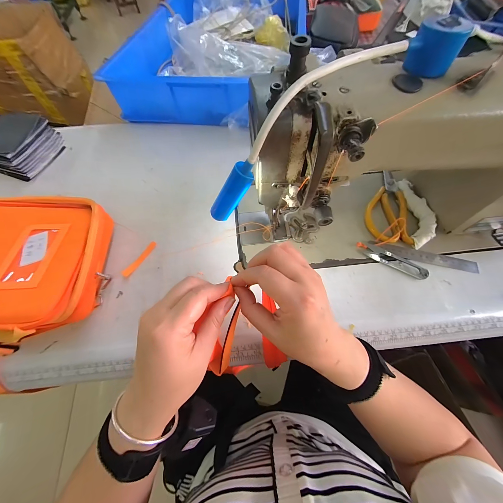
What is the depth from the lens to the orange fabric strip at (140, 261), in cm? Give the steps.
Edge pixels: (156, 243), (123, 276)
Actual size parallel to the image plane ≈ 7.7 cm
Size in pixels = √((156 − 123)² + (276 − 243)²) = 47 px
Focal length ≈ 220 px
Distance from the camera = focal length × actual size / size in pixels = 220 × 7.7 / 47 = 36.0 cm
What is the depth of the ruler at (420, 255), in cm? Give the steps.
Edge pixels: (377, 246), (479, 269)
Actual size parallel to the image plane ≈ 16.6 cm
Size in pixels = √((479 − 377)² + (269 − 246)²) = 105 px
Distance from the camera = focal length × actual size / size in pixels = 220 × 16.6 / 105 = 34.8 cm
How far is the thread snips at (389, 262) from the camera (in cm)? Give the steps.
Edge pixels: (356, 245), (428, 277)
Actual size parallel to the image plane ≈ 12.4 cm
Size in pixels = √((428 − 356)² + (277 − 245)²) = 79 px
Distance from the camera = focal length × actual size / size in pixels = 220 × 12.4 / 79 = 34.5 cm
